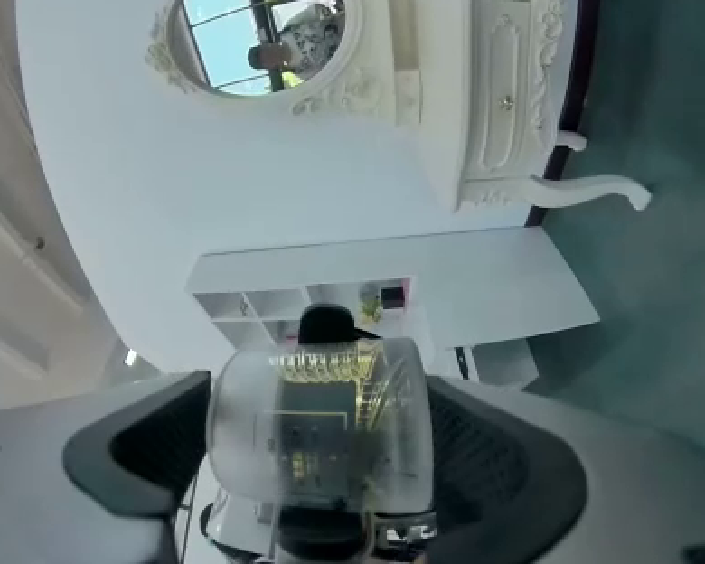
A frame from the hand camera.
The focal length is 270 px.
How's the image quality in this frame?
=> It's evenly lit but soft, with fine detail blurred and strong wide-angle distortion.
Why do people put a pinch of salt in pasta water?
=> It seasons the pasta as it cooks, so it tastes better.
Please tell me the depth of the spot at pixel (320, 438) as seen from the camera.
=> 9 centimeters
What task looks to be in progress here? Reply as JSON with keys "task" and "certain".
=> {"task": "holding or moving a clear, see-through item with a gripper", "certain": false}
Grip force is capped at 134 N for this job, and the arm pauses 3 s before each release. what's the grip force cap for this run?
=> The grip force is capped at 134 N.
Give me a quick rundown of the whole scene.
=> A dark two-sided gripper holds a clear, see-through item with gold-coloured markings in the foreground. Behind it is a pale room, turned sideways in the frame, with white shelving, ornate white furniture with curved legs and an oval mirror. The floor is dark green.
